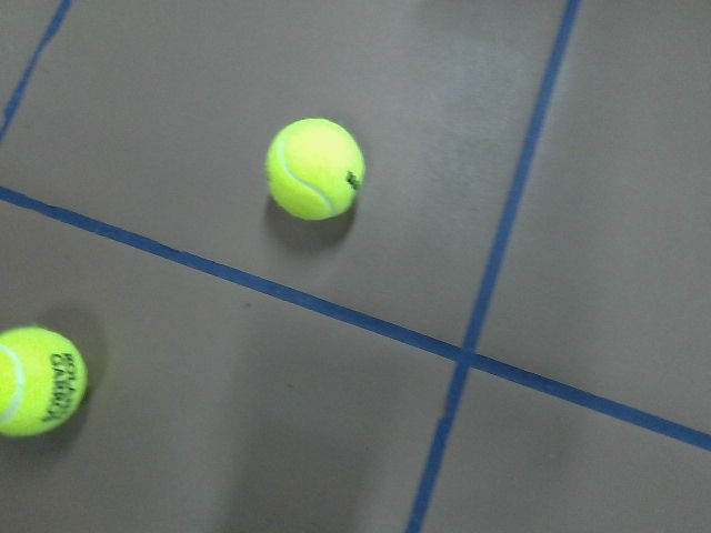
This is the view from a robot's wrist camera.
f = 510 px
[request] I need the width of the ball near (314, 158). Say it as you would aloud.
[reply] Six centimetres
